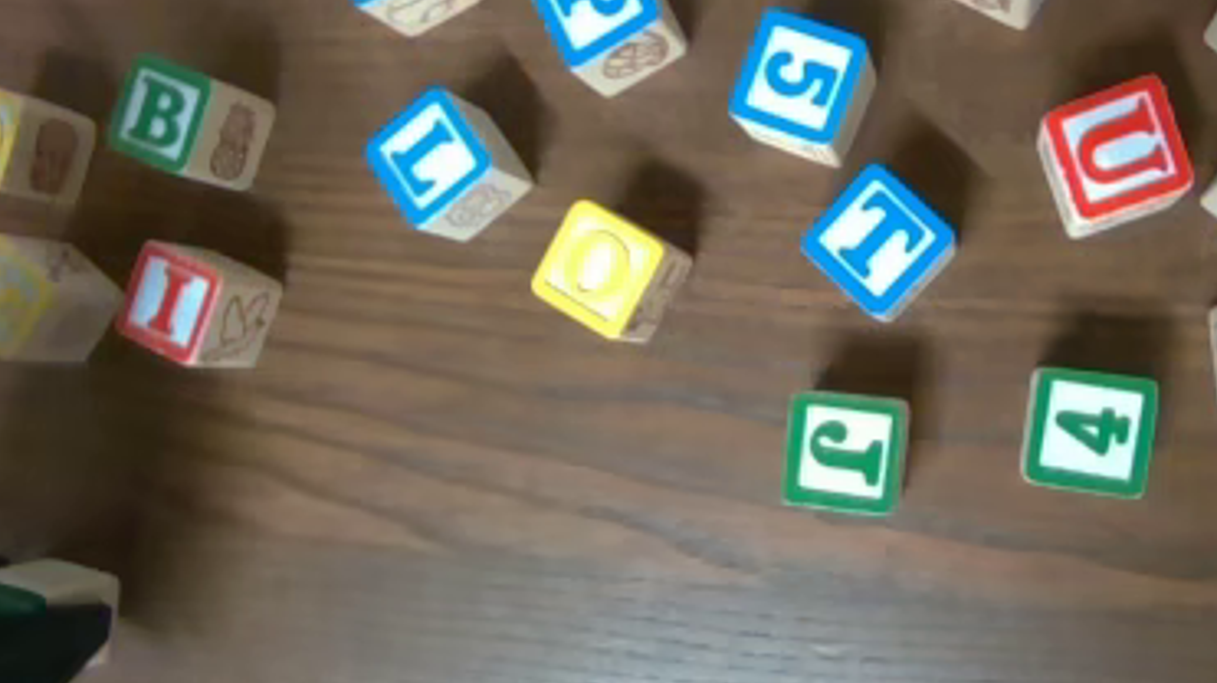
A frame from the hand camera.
Ignore everything else; how wide is the green-lettered block at (851, 428)?
A) 3.0 centimeters
B) 6.0 centimeters
Answer:
A
What's the camera depth reading for the green-lettered block at (851, 428)?
A) 28.3 centimeters
B) 20.0 centimeters
Answer:
A
Work out how far the wooden cube at (34, 297) is from the camera's viewpoint.
A) 63.0 centimeters
B) 33.0 centimeters
Answer:
B
